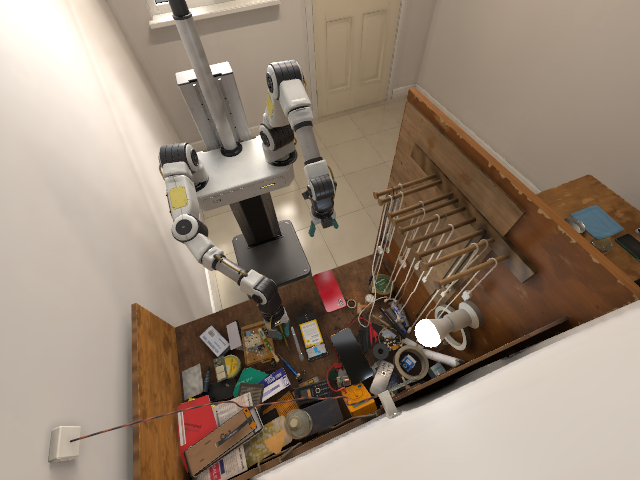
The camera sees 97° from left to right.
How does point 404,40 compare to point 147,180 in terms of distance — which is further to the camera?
point 404,40

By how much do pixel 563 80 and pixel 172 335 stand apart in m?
2.536

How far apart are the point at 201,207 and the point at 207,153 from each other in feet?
0.811

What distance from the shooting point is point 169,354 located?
893 mm

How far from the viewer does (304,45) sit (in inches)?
92.68

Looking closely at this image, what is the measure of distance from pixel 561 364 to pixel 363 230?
6.547 ft

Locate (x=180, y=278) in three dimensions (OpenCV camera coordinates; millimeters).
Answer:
(-675, 186, 1373)

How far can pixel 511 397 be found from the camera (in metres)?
0.118

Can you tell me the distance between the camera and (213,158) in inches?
45.12

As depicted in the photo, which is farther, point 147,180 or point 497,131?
point 497,131

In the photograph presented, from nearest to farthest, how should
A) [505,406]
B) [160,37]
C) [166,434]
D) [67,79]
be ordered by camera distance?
[505,406], [166,434], [67,79], [160,37]

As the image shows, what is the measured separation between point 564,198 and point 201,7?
2.499m

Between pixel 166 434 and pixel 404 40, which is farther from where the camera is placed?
pixel 404 40

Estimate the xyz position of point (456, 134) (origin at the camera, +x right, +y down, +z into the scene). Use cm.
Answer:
(24.1, -18.6, 50.1)

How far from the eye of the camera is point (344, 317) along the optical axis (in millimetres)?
993

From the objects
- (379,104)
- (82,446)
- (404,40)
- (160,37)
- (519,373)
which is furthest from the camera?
(379,104)

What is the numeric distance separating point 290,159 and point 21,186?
751mm

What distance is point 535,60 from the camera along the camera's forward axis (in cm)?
187.9

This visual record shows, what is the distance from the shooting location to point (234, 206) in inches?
58.28

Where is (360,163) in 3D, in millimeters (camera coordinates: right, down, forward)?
(361, -682, 2533)

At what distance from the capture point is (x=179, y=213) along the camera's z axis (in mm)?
897

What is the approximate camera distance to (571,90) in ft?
5.720

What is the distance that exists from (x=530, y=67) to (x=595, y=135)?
2.054ft
